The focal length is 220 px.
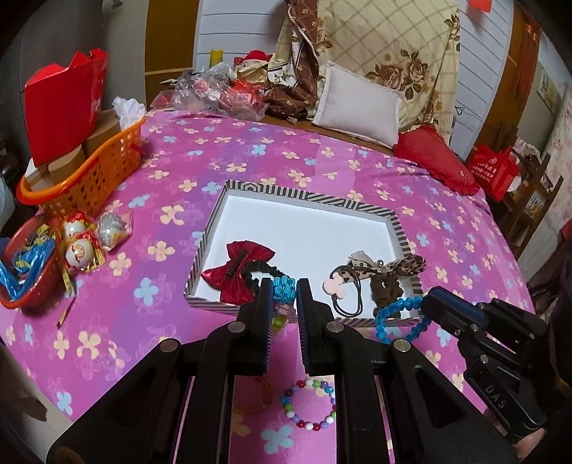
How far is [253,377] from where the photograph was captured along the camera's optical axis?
20.9cm

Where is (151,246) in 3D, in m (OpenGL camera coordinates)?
(-0.205, -0.020, -0.301)

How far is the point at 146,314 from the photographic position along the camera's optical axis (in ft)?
0.760

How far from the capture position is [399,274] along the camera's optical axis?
32.0 centimetres

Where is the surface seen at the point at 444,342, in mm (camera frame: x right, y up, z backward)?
(268, -181, -259)

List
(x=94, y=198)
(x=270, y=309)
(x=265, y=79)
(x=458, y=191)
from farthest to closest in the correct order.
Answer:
(x=265, y=79) → (x=458, y=191) → (x=94, y=198) → (x=270, y=309)

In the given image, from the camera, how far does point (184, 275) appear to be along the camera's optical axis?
0.923 feet

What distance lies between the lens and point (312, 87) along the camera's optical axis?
31.76 inches

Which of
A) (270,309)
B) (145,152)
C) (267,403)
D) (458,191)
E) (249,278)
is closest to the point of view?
(270,309)

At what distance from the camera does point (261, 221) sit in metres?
0.369

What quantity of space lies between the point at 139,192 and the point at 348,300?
0.432 m

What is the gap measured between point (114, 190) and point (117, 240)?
0.180 metres

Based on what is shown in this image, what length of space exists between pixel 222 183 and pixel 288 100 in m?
0.574

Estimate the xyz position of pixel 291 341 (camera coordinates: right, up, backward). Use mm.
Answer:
(11, -132, -247)

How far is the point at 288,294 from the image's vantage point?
0.125 meters

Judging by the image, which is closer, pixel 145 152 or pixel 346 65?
pixel 145 152

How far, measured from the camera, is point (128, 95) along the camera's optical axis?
0.932 metres

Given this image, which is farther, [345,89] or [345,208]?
[345,89]

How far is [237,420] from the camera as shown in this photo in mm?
171

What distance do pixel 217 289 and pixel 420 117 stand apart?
118.4 cm

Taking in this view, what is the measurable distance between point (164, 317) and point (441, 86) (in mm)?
1312

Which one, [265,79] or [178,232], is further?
[265,79]

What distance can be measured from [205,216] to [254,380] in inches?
10.45
